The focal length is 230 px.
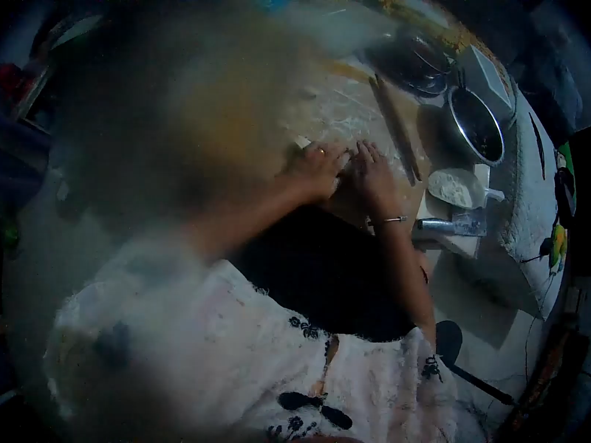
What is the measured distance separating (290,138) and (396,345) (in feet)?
1.259

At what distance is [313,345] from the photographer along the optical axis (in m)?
0.175

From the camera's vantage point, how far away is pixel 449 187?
1.506ft

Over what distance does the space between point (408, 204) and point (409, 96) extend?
1.058ft

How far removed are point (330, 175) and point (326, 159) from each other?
0.031 metres

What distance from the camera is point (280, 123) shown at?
1.388 feet

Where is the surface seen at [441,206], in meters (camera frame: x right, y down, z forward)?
(0.356, -0.039, 0.473)

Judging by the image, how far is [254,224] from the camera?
318 mm

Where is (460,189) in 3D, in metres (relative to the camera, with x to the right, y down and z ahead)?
(0.419, -0.084, 0.462)

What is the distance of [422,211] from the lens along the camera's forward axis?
1.501 feet

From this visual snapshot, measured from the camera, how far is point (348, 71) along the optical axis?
1.541ft

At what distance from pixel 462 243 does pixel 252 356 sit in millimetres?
576

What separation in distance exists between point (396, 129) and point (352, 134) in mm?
116

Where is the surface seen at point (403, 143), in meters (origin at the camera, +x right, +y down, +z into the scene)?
(0.246, -0.180, 0.459)

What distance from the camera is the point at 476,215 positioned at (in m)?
0.491

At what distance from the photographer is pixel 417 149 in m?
0.461

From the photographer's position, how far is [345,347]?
7.18 inches
